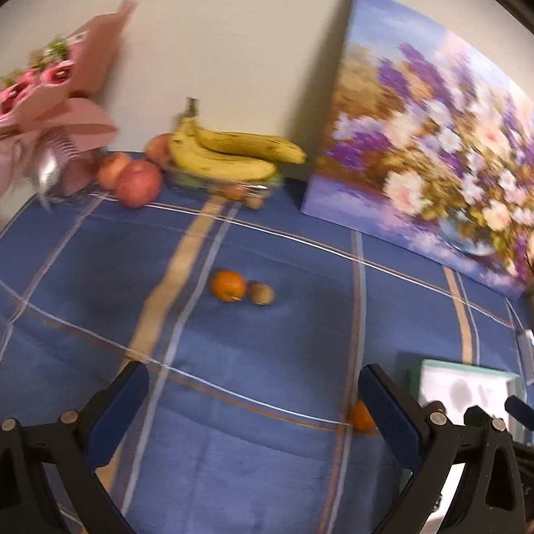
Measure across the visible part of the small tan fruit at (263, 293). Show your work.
True size ≈ 3.0 cm
Endpoints: (247, 292), (274, 295)
Apparent size = √((274 - 247)² + (295 - 292)²) = 27 px
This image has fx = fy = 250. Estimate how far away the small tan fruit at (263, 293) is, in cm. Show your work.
Distance from the camera = focal length × true size / apparent size = 250 × 3.0 / 27 = 27.8 cm
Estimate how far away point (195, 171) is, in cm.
33.1
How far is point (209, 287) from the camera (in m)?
0.290
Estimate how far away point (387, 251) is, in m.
0.364
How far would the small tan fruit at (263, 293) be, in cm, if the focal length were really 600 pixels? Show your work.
Distance from the camera = focal length × true size / apparent size = 600 × 3.0 / 27 = 66.7 cm
